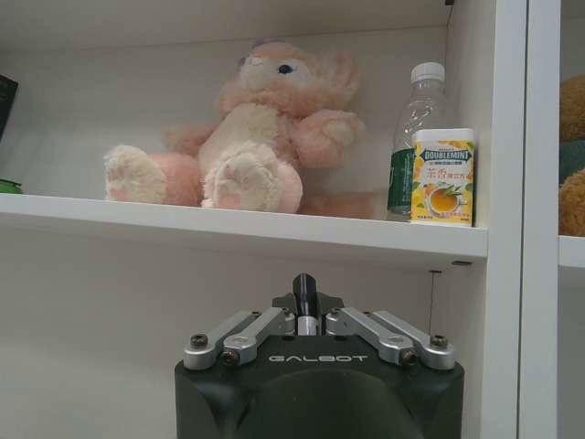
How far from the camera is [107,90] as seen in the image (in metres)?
0.627

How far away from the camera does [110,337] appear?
0.542m

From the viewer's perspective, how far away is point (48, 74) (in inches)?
26.38

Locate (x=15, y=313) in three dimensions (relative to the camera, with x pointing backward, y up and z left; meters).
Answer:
(-0.596, -0.151, 0.457)

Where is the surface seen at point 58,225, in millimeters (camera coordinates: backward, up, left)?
(-393, -3, 253)

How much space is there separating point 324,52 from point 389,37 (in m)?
0.127

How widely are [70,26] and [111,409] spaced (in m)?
0.616

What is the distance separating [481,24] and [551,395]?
27.1 cm

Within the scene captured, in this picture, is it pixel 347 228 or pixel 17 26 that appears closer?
pixel 347 228

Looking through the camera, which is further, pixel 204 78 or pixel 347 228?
pixel 204 78

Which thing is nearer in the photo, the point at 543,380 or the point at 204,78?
the point at 543,380

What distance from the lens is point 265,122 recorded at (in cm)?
40.5

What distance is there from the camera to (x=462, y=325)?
271mm

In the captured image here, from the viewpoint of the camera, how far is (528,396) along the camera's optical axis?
0.660ft

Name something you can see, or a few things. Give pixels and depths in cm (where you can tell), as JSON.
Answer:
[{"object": "yellow mint container", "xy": [441, 178], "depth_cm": 26.3}, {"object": "water bottle", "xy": [401, 183]}, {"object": "thin black pen", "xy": [306, 288]}]

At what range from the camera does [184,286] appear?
0.524 metres

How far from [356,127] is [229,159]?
0.491 ft

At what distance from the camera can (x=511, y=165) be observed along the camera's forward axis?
224 mm
